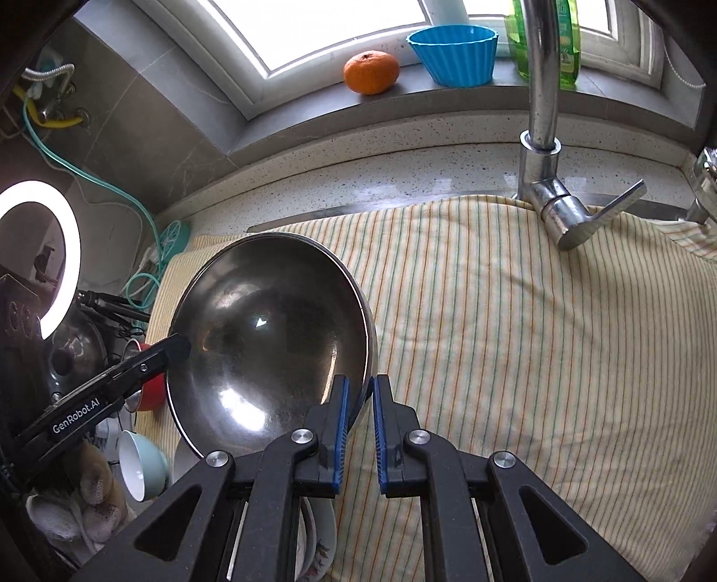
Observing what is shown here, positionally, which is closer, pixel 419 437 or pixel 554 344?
pixel 419 437

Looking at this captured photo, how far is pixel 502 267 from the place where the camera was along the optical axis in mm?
206

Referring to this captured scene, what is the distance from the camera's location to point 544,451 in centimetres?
15.1

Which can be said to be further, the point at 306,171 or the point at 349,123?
the point at 306,171

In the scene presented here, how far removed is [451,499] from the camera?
50 millimetres

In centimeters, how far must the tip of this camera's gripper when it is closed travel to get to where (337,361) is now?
2.8

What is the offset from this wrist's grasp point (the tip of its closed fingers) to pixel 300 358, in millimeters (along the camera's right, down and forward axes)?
(-37, -8, 34)

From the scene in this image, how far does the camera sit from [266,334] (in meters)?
0.17

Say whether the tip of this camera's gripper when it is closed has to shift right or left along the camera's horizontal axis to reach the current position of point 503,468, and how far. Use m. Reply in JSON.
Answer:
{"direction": "right", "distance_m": 0.038}

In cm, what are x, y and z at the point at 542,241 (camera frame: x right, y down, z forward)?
(15.9, -6.1, 19.9)

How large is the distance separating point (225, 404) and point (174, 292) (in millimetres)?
335

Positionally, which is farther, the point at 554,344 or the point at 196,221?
the point at 196,221

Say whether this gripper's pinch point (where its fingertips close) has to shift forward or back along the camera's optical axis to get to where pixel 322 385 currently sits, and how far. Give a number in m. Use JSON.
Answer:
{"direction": "forward", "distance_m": 0.024}

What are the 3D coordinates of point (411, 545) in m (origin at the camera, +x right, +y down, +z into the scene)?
(0.041, 0.189, 0.161)

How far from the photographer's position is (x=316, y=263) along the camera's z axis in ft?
0.49

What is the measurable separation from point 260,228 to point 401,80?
305 millimetres

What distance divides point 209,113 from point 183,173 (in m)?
0.14

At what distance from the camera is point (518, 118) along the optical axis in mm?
240

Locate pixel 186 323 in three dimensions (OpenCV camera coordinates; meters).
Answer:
(-0.120, 0.009, 0.165)

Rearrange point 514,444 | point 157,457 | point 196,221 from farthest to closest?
point 196,221, point 157,457, point 514,444

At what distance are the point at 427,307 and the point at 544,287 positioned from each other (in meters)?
0.10

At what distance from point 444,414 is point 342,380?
11.7cm

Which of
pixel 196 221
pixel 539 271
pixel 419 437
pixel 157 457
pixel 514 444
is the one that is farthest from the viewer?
pixel 196 221

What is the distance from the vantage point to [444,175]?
0.30 m

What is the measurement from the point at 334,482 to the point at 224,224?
0.50m

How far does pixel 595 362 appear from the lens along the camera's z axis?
6.06 inches

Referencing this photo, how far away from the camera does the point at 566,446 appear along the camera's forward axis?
0.14m
